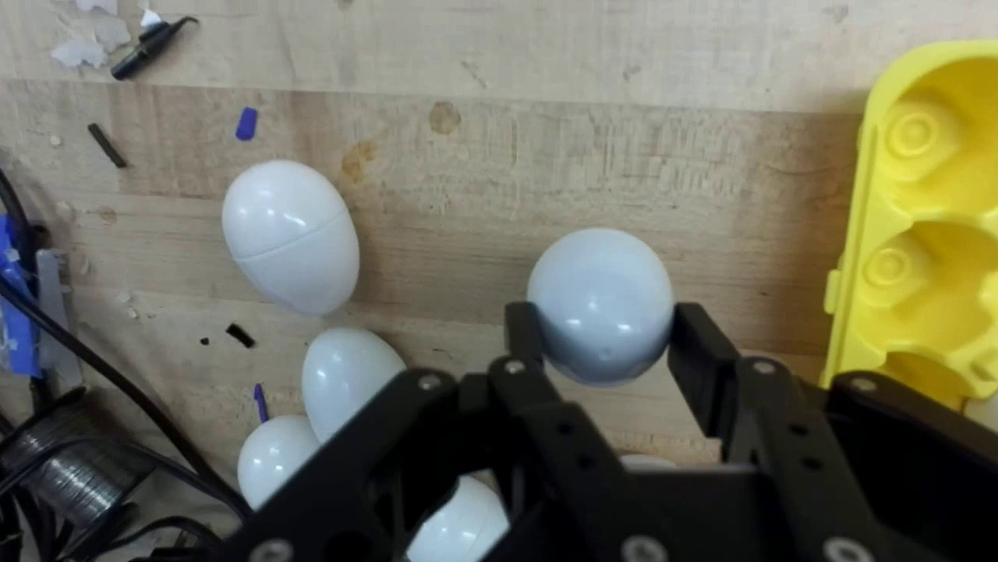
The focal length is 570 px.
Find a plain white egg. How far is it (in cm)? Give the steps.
Position in the image: (600, 292)
Endpoints: (577, 231), (629, 381)
Size in the image = √((629 − 577)² + (381 − 231)²) = 159 px
Actual size ≈ 4.7 cm
Distance from the camera = focal length × actual size / size in the image = 570 × 4.7 / 159 = 16.8 cm
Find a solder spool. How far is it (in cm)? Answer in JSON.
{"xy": [74, 460], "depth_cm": 26.4}
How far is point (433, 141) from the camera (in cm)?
22.4
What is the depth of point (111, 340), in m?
0.283
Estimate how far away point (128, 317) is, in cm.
27.7
